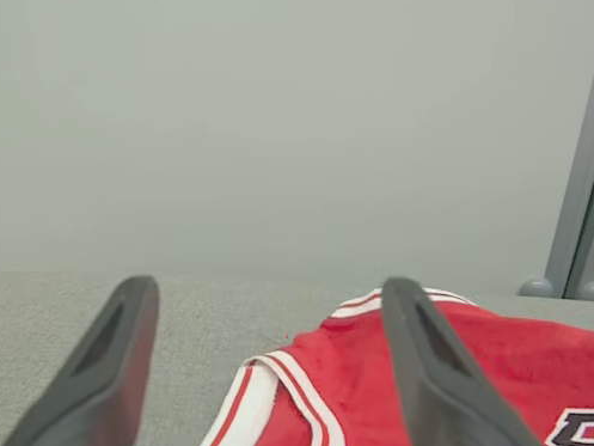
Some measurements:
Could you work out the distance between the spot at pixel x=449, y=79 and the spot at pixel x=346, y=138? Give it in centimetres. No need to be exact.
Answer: about 13 cm
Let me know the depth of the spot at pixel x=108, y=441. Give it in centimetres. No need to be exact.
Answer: about 8 cm
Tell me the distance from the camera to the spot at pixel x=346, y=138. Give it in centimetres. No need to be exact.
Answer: about 67 cm
